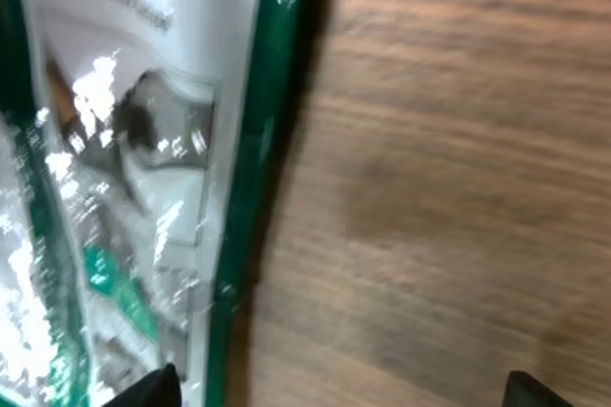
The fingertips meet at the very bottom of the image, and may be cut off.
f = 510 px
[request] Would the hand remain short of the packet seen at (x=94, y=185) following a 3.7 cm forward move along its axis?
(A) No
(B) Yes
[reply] (B)
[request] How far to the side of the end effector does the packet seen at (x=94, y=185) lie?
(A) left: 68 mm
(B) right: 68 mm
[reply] (A)
